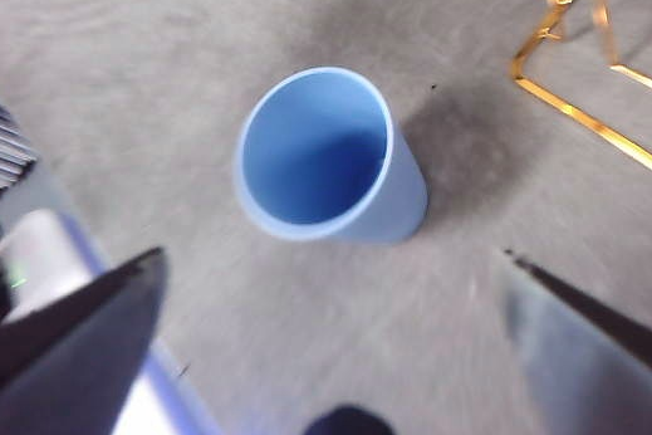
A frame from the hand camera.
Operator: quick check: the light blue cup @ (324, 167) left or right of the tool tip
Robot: Left.
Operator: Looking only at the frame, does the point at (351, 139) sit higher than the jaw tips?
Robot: Yes.
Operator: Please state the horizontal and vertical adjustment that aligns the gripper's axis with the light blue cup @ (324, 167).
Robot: Left by 1.1 centimetres and down by 6.1 centimetres.
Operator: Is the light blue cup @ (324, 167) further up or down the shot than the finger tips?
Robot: Up.
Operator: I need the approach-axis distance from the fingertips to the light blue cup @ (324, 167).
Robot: Roughly 21.4 centimetres.
